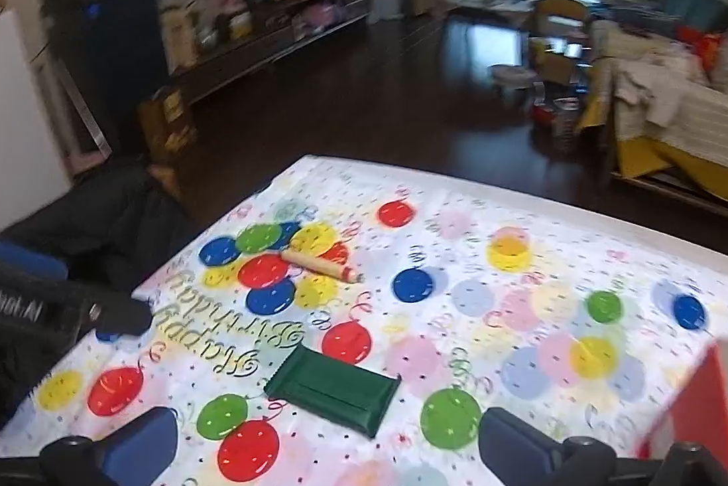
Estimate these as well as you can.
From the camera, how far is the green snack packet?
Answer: ~35.0 cm
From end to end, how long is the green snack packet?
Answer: ~8.5 cm
